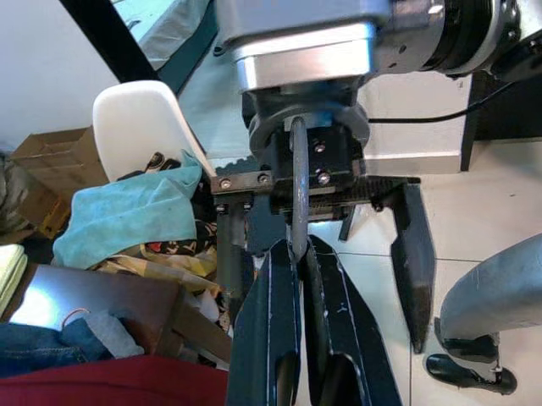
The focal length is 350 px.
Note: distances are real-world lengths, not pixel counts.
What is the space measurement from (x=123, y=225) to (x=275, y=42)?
65.5 centimetres

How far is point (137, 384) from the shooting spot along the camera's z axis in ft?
1.181

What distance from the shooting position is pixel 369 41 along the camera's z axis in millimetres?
102

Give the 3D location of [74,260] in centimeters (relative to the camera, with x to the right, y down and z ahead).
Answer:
(-39.3, 11.7, 67.3)

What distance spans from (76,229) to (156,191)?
0.174 metres

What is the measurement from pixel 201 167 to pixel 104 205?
22.2 centimetres

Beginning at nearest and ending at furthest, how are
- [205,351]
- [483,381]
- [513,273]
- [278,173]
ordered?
[278,173] < [513,273] < [205,351] < [483,381]

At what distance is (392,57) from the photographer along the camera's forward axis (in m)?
0.214

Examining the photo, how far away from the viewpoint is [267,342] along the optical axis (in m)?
0.066

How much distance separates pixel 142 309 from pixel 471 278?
1.485ft

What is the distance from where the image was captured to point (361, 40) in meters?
0.101

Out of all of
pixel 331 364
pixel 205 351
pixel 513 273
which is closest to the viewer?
pixel 331 364

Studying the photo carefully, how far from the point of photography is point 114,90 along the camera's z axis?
79.4 cm

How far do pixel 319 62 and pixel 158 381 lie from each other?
15.62 inches

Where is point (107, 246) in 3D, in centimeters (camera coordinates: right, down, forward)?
(-32.3, 8.9, 66.4)

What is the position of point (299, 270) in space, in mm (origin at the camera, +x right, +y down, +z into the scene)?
(6, 18, 91)

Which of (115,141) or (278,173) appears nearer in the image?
(278,173)

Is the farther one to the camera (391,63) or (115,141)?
(115,141)

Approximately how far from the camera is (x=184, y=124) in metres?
0.752

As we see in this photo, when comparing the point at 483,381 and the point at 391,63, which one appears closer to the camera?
the point at 391,63

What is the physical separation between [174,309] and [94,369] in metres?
0.132

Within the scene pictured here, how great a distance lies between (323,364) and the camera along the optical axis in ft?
0.216

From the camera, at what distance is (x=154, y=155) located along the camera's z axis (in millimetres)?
815
